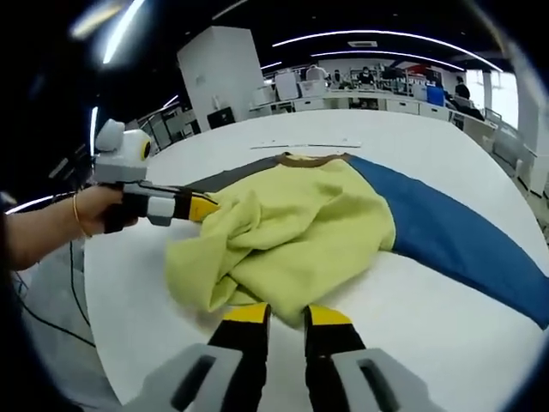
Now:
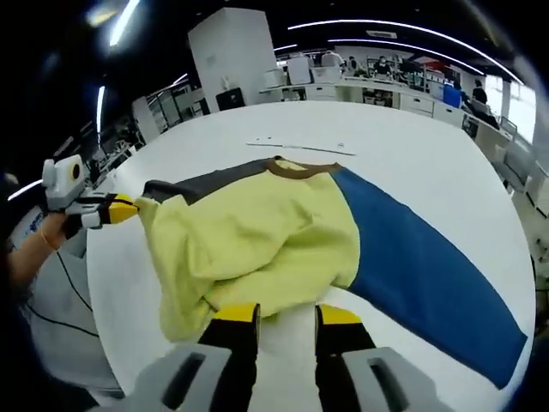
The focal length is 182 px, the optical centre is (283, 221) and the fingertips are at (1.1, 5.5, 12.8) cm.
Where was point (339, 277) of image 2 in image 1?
[382, 241]
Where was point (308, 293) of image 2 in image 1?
[355, 258]
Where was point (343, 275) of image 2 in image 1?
[384, 239]
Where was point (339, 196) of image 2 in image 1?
[356, 175]
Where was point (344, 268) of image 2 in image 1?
[383, 232]
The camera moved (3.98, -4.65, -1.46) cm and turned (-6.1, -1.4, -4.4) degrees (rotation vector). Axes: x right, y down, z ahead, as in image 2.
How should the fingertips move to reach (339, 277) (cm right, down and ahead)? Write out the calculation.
Match in image 1: (382, 241)
Lens distortion: large, but it has little effect on this depth
Without the rotation = (382, 241) rotated by (6.1, 1.4, 4.4) degrees = (386, 229)
Parallax in y = 229 - 277 = -48 px
Pixels from centre = 229 - 221 = 8 px
Depth = (focal length * move down - pixels from centre * move ahead) / parallax = (182 * (-4.65) - 8 * (-1.46)) / (-48) = (-846.3 - (-11.68)) / (-48) = -834.62 / (-48) = 17.4 cm
Right of the camera: about 5.7 cm
Down from the camera: about 5.8 cm
From the fingertips = (right, down, depth) - fingertips = (5.7, 5.8, 17.4) - (1.1, 5.5, 12.8) = (4.6, 0.3, 4.6) cm
If I closed now, would that point be between the fingertips? no
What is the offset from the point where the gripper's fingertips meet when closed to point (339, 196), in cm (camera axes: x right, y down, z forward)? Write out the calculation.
Match in image 1: (356, 175)
Lens distortion: too large to triangulate
Estimated depth: about 24.5 cm
Right of the camera: about 7.8 cm
Down from the camera: about -3.5 cm
From the fingertips = (right, down, depth) - fingertips = (7.8, -3.5, 24.5) - (1.1, 5.5, 12.8) = (6.7, -9.0, 11.7) cm
If I closed now, would that point be between the fingertips? no
